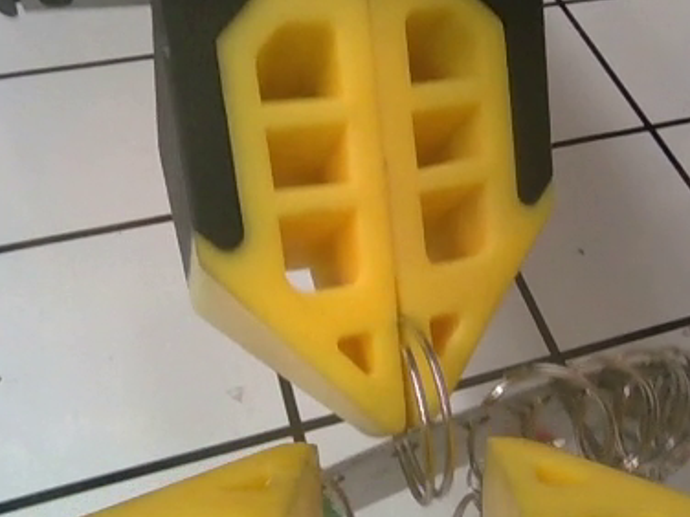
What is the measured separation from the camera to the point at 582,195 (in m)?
0.315

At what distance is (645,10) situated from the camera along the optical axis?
39.5 centimetres

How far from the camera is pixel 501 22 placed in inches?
3.81

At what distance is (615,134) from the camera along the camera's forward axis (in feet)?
1.106

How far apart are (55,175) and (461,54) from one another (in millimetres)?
249

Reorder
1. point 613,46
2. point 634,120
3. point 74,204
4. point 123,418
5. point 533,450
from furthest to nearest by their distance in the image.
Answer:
1. point 613,46
2. point 634,120
3. point 74,204
4. point 123,418
5. point 533,450

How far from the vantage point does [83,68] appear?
0.343m

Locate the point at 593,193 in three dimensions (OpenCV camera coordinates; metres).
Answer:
(0.111, -0.029, 0.316)

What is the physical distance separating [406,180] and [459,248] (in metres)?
0.016

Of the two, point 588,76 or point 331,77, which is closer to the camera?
point 331,77

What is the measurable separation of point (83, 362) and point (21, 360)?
0.021 metres

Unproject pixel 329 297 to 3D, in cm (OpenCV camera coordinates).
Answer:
(-0.2, 0.5, 9.4)

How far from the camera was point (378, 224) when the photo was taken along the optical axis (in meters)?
0.094

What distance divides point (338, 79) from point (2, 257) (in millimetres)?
232

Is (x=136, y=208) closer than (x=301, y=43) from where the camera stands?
No

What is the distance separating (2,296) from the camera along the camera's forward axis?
10.80 inches

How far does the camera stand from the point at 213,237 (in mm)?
88

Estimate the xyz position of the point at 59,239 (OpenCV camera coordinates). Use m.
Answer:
(-0.111, -0.008, 0.289)

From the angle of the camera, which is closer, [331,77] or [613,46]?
[331,77]

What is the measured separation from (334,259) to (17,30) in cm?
31.9

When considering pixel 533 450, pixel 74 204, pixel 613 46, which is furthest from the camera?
pixel 613 46

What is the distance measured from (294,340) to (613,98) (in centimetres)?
30.8

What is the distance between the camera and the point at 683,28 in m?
0.387
